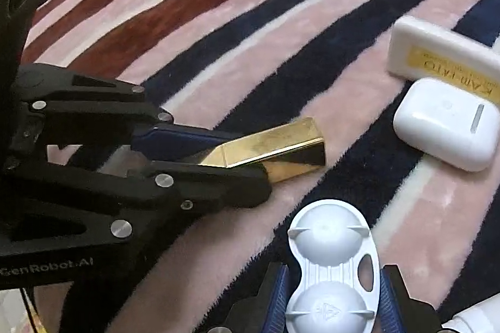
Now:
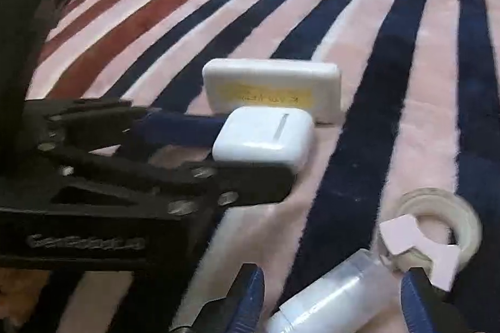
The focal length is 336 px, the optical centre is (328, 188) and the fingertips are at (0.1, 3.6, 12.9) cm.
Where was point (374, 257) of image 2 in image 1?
out of view
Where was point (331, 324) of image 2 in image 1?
out of view
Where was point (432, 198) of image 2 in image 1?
out of view
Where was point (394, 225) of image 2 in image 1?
out of view
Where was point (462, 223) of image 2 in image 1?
out of view
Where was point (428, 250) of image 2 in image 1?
out of view
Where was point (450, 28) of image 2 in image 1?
out of view
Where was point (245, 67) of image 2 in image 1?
[443, 37]
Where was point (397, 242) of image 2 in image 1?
out of view
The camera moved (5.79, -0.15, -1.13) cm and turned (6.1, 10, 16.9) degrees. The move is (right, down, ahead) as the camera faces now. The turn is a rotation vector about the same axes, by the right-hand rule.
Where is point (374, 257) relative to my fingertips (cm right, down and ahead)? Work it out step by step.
In image 1: out of view, so can't triangulate
Depth: about 14.4 cm
Right of the camera = (x - centre x) * depth / focal length = (374 - 328) * 14.4 / 336 = 2.0 cm
Down from the camera = (y - centre y) * depth / focal length = (257 - 188) * 14.4 / 336 = 3.0 cm
Offset = (right, down, depth) - fingertips = (2.0, 3.0, 14.4) - (0.1, 3.6, 12.9) = (1.9, -0.6, 1.5) cm
Between the fingers? no
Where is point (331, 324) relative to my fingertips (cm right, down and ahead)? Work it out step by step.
In image 1: out of view, so can't triangulate
Depth: about 11.1 cm
Right of the camera: about 0.1 cm
Down from the camera: about 4.7 cm
Offset = (right, down, depth) - fingertips = (0.1, 4.7, 11.1) - (0.1, 3.6, 12.9) = (0.0, 1.1, -1.8) cm
Between the fingers? yes
